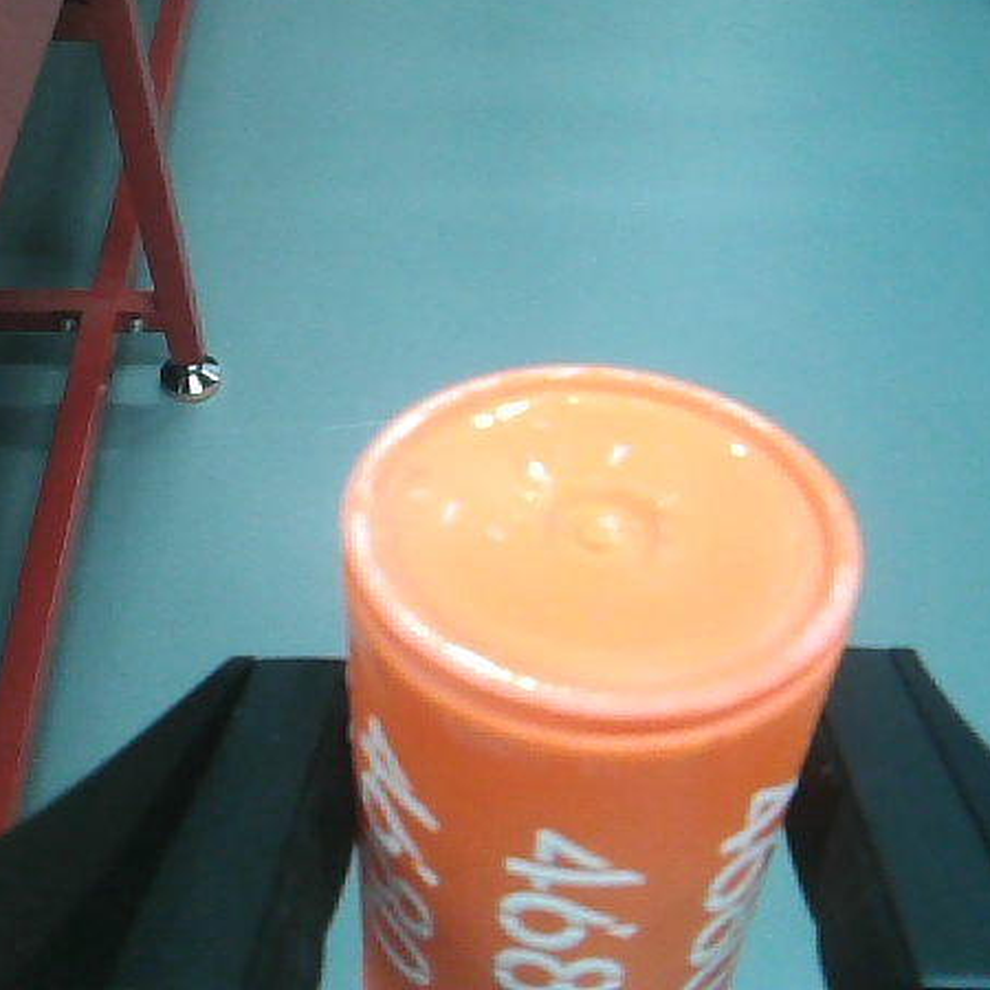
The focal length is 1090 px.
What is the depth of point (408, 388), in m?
1.498
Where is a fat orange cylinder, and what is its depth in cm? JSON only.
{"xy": [606, 566], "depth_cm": 10.4}
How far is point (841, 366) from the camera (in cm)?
166.0
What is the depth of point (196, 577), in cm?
127.8
